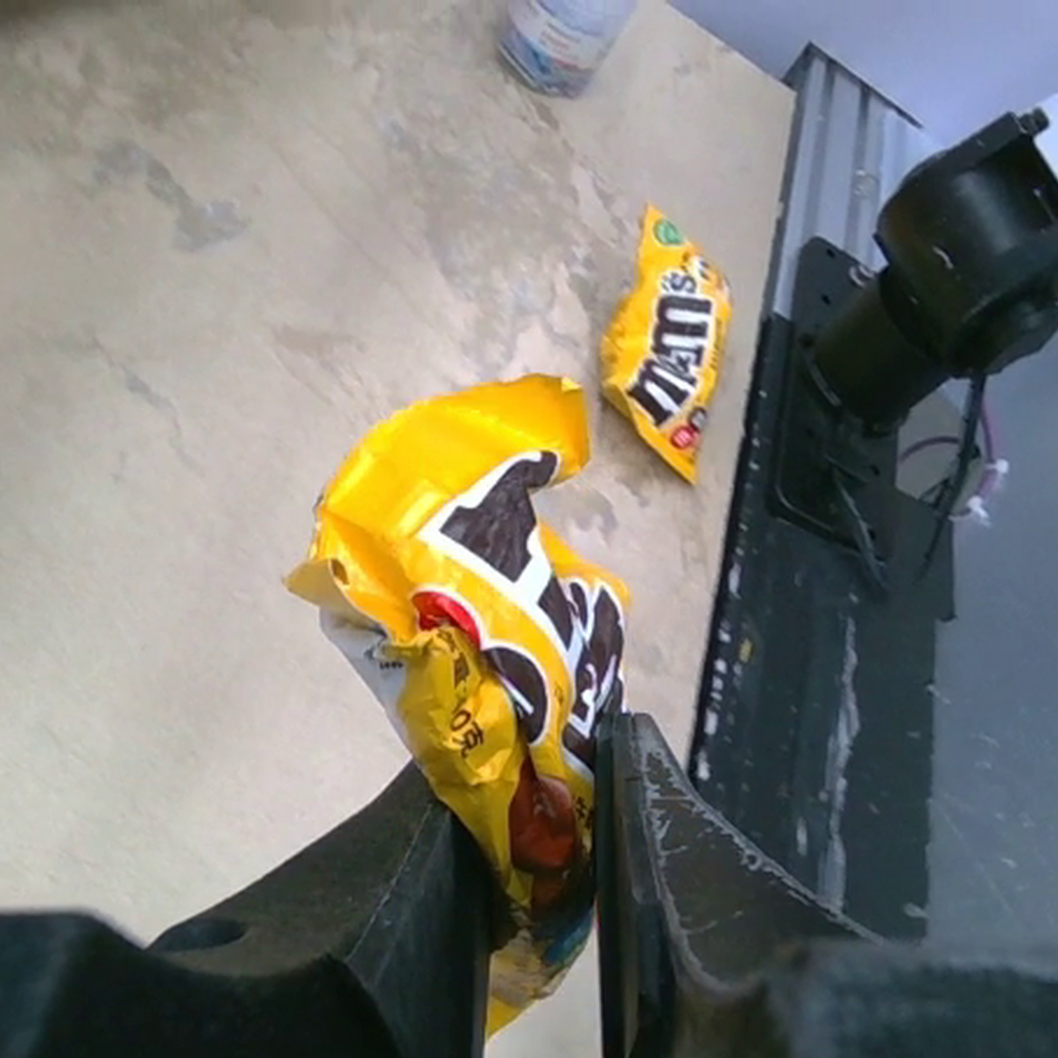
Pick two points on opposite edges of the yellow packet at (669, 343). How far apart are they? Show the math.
True size ≈ 5.1 cm
Opposite edges: (609, 331), (720, 355)
Size in the image = √((720 − 609)² + (355 − 331)²) = 114 px
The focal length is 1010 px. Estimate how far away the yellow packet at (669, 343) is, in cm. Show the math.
Distance from the camera = focal length × true size / size in the image = 1010 × 5.1 / 114 = 45.2 cm
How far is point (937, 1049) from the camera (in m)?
0.031
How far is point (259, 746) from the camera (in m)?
0.310
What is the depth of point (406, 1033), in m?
0.066
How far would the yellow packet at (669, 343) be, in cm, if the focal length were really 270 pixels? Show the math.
Distance from the camera = focal length × true size / size in the image = 270 × 5.1 / 114 = 12.1 cm
